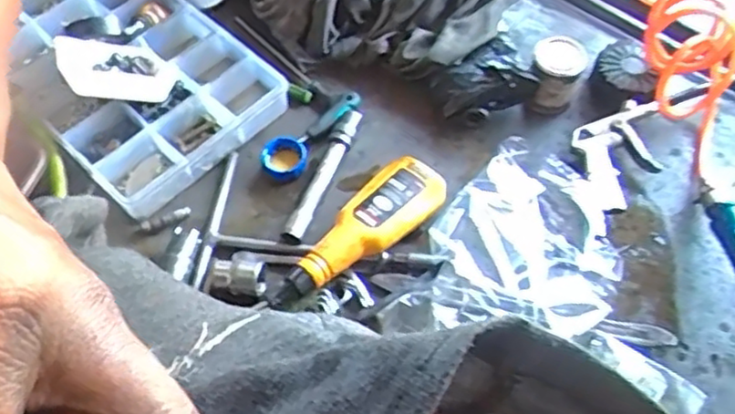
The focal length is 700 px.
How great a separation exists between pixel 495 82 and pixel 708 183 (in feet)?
0.75

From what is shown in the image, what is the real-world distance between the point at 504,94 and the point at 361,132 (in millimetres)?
145

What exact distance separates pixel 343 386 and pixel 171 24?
64.3cm

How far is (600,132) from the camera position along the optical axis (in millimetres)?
685

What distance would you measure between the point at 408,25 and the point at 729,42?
0.31 metres

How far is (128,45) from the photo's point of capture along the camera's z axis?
697mm

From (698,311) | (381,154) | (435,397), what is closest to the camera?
(435,397)

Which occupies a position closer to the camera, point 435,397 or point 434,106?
point 435,397

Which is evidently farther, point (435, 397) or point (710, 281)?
point (710, 281)

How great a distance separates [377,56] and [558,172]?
8.63 inches

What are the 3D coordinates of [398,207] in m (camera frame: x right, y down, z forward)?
(0.027, 0.000, 0.617)

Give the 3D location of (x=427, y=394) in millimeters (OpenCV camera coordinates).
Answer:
(17, 52, 196)

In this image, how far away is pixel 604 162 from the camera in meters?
0.67

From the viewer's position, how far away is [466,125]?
2.270 feet

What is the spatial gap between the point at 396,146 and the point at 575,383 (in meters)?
0.47

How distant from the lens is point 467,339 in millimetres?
204

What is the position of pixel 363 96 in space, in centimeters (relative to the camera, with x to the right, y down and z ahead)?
(-0.4, -11.4, 72.2)

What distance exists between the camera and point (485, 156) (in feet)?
2.20

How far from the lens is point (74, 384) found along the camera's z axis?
0.497ft

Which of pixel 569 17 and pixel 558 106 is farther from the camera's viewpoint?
pixel 569 17

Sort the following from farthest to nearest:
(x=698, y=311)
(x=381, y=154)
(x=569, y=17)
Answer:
1. (x=569, y=17)
2. (x=381, y=154)
3. (x=698, y=311)

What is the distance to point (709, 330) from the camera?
603mm

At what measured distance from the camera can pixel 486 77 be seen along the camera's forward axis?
2.250 feet
